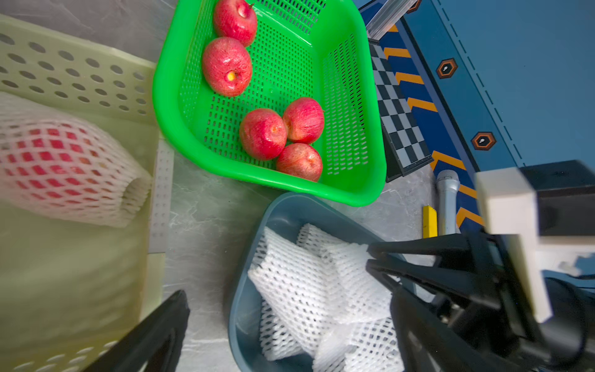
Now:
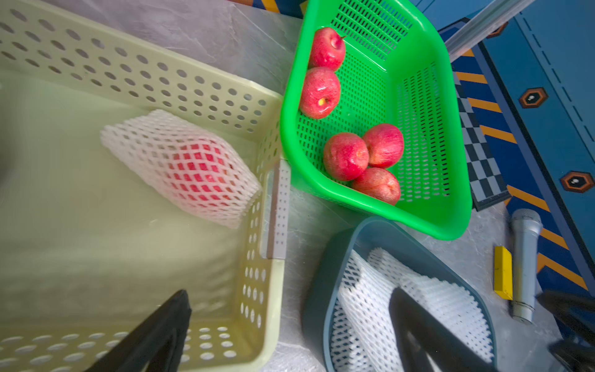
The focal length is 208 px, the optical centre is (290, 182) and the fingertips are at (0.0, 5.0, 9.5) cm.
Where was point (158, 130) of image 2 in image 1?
out of view
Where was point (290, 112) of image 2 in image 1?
[166, 84]
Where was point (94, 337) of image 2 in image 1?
out of view
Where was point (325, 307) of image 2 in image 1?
[234, 293]
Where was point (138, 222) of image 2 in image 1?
out of view
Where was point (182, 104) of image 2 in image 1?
[32, 83]
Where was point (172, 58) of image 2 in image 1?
out of view
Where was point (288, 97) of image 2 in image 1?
[162, 65]
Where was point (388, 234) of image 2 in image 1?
[311, 209]
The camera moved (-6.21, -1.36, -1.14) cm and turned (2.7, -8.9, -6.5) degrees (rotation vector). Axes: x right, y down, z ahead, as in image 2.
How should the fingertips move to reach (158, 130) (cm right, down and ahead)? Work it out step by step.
Same point in image 1: out of view, so can't triangulate
Depth by eye ≈ 18.6 cm
Right of the camera ≈ -11.8 cm
Down from the camera ≈ -4.4 cm
From the fingertips = (right, down, depth) − fingertips = (-11.8, -4.4, 18.6) − (0.0, 5.0, 9.5) = (-11.8, -9.4, 9.1) cm
Between the fingers? no
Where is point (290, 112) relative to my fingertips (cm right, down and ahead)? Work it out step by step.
Same point in image 1: (166, 84)
Lens distortion: small
Without the rotation = (166, 84) rotated by (-2.7, 8.9, 6.5) degrees = (218, 92)
Parallax in x = 218 − 290 = -72 px
Pixels from centre = 218 − 290 = -72 px
Depth = (focal length × move right − pixels from centre × move ahead) ÷ parallax = (208 × (-6.21) − (-72) × (-1.14)) ÷ (-72) = (-1291.68 − 82.08) ÷ (-72) = -1373.76 ÷ (-72) = 19.1 cm
Right of the camera ≈ 0.0 cm
Down from the camera ≈ -6.0 cm
From the fingertips = (right, down, depth) − fingertips = (0.0, -6.0, 19.1) − (0.0, 5.0, 9.5) = (0.0, -11.0, 9.6) cm
Between the fingers? no
